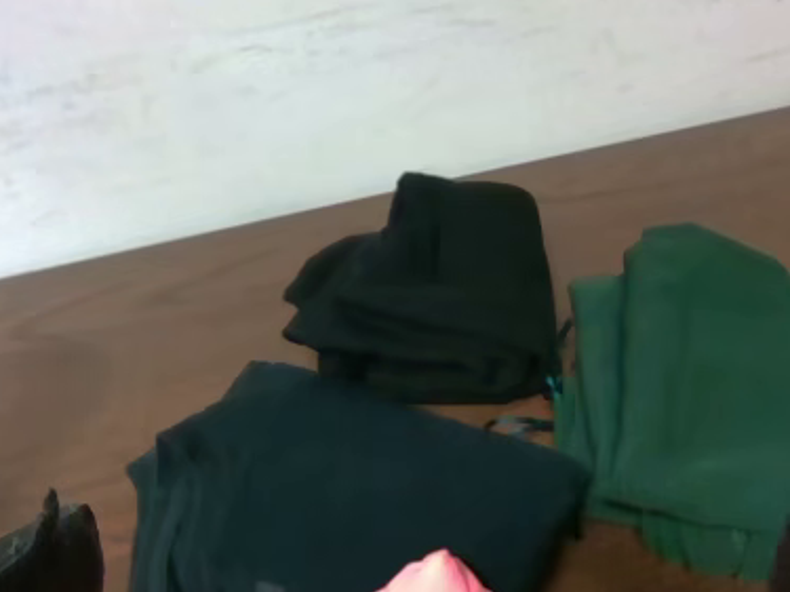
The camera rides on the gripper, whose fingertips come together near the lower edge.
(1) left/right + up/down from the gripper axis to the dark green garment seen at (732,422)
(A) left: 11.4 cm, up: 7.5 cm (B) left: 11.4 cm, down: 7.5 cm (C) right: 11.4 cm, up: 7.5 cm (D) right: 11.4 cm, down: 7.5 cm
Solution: (D)
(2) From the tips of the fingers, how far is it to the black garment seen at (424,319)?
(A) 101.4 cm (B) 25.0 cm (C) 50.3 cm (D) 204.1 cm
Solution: (B)
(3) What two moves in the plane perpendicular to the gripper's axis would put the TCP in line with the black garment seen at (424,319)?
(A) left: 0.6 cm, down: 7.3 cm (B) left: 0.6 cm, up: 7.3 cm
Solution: (A)
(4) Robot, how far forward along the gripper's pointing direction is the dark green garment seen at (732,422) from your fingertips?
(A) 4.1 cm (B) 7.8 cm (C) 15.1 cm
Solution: (C)
